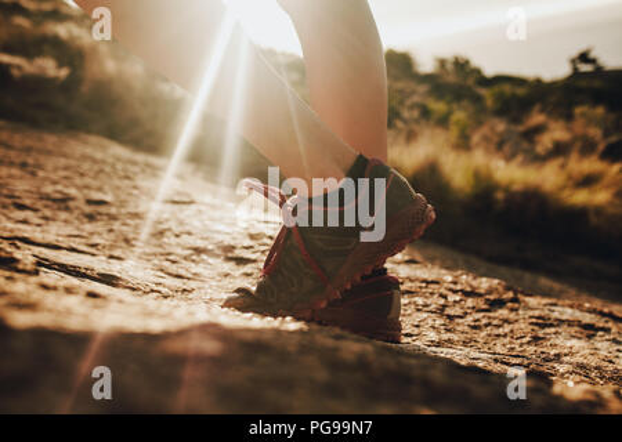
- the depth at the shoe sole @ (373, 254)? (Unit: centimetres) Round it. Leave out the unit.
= 51
